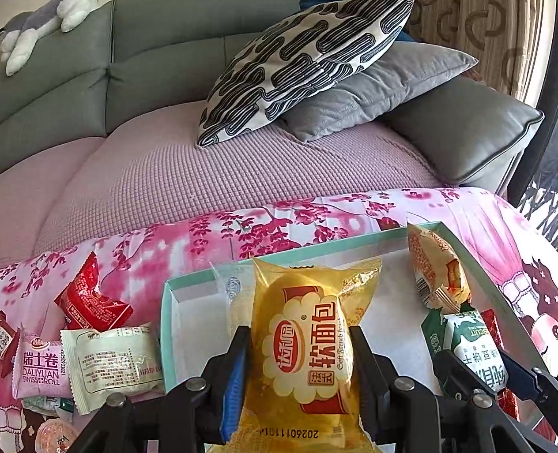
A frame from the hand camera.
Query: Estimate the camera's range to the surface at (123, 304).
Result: The z-distance from the camera to the surface at (123, 304) is 19.7 centimetres.
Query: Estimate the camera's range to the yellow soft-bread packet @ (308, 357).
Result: The z-distance from the camera to the yellow soft-bread packet @ (308, 357) is 8.6 centimetres.
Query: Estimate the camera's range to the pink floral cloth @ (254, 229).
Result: The z-distance from the camera to the pink floral cloth @ (254, 229) is 29.2 centimetres.
